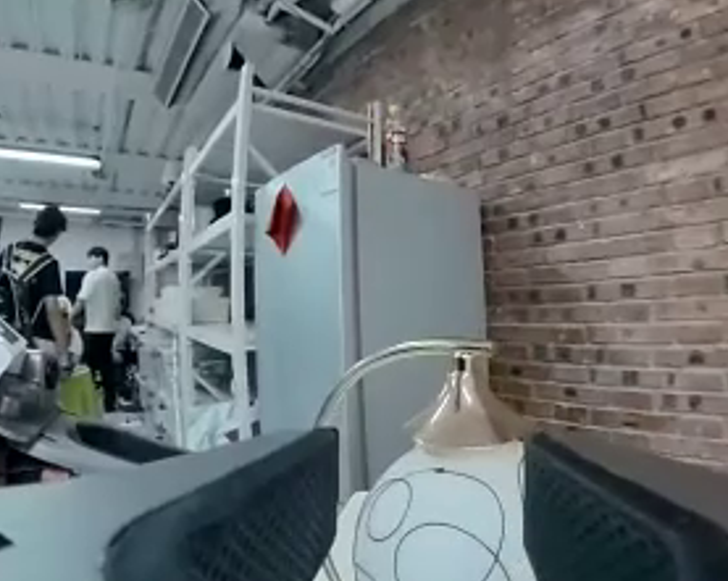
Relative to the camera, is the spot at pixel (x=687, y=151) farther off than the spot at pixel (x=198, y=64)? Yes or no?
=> no
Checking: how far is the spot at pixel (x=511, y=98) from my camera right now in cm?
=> approx. 116.6 centimetres
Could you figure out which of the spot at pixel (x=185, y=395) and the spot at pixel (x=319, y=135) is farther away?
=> the spot at pixel (x=185, y=395)
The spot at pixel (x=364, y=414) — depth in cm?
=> approx. 92.4 centimetres
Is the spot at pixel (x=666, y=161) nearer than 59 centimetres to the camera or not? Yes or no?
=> no
